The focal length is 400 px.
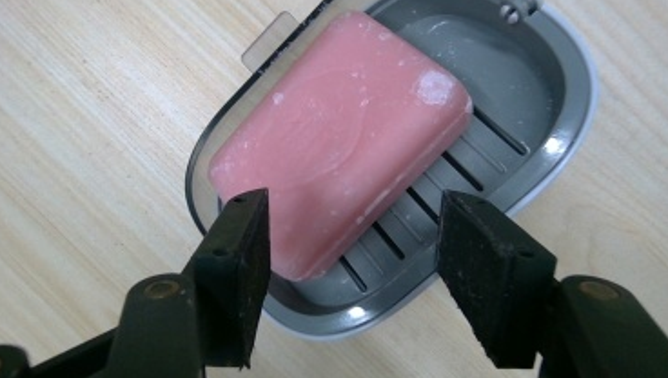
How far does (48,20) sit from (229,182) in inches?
4.78

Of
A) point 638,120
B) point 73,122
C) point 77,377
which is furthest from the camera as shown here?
point 73,122

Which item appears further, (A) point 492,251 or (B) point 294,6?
(B) point 294,6

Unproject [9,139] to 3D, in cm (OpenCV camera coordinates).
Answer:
(-15.9, -2.5, 18.8)

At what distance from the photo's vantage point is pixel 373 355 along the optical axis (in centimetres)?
18.6

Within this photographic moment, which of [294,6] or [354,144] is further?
[294,6]

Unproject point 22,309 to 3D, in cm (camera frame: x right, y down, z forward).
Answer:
(-16.5, 6.4, 20.0)

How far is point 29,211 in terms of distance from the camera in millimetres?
192

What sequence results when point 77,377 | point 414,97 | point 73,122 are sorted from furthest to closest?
1. point 73,122
2. point 414,97
3. point 77,377

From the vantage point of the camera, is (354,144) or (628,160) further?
(628,160)

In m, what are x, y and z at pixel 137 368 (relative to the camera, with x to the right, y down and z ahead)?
(-0.026, 0.023, 0.050)

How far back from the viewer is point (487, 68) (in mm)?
150

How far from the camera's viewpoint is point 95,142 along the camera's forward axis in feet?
0.60

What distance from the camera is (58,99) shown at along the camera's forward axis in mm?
182

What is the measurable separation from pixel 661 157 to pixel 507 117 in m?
0.07

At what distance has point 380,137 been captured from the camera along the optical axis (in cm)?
13.6

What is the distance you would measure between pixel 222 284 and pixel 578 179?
156 millimetres

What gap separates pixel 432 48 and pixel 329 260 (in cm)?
9.2

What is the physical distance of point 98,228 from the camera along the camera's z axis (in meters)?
0.19

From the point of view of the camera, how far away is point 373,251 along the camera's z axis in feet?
0.50

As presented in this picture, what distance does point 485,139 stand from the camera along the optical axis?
14.9 cm

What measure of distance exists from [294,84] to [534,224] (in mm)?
116

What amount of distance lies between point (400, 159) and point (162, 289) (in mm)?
91
